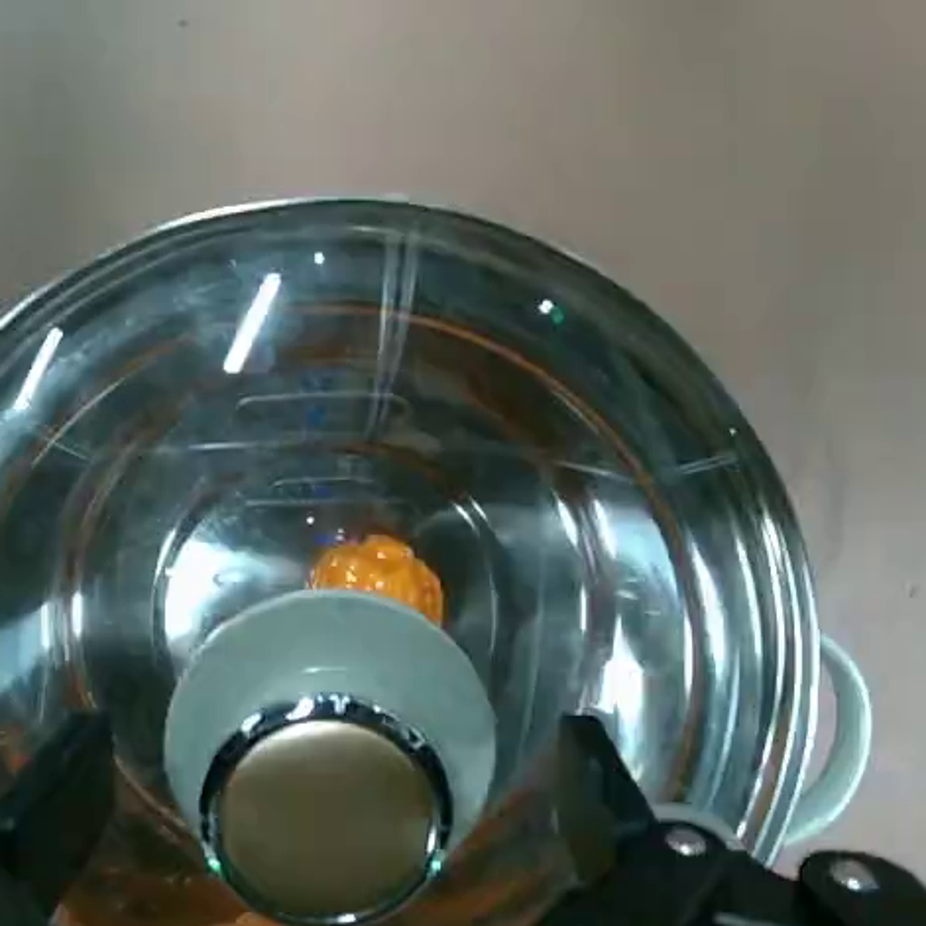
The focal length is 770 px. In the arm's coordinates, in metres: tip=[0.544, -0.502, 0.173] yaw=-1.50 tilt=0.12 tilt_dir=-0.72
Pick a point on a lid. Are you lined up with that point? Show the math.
Lid: pixel (262, 388)
Spot straight below the gripper: (340, 730)
Offset right in the picture ≈ -0.021 m
Offset up in the picture ≈ 0.076 m
Picture right, in the arm's axes = (cos(yaw), sin(yaw)) = (cos(-1.50), sin(-1.50)) = (0.071, -0.997)
Picture up, in the arm's axes = (-sin(yaw), cos(yaw)) = (0.997, 0.071)
Move = offset right × picture right + offset up × picture up = -0.021 × (0.071, -0.997) + 0.076 × (0.997, 0.071) = (0.074, 0.026) m
New position = tip + move = (0.544, -0.502) + (0.074, 0.026) = (0.618, -0.476) m
Length of the move = √(0.074² + 0.026²) = 0.078 m
Lined up (within 0.02 m)? 0.078 ≥ 0.02, so no
